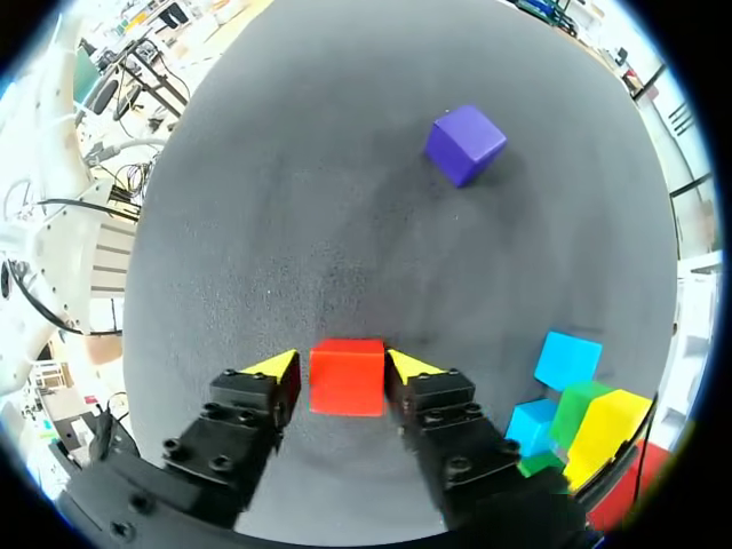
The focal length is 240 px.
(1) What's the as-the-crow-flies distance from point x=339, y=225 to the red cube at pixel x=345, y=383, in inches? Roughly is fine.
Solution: 3 inches
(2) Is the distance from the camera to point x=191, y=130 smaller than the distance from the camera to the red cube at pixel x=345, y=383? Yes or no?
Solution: no
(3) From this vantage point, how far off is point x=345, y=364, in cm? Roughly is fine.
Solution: 9 centimeters
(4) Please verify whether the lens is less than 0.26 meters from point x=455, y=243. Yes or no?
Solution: yes
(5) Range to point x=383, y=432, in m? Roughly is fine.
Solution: 0.11 meters
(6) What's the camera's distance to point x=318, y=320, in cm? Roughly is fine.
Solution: 12 centimeters
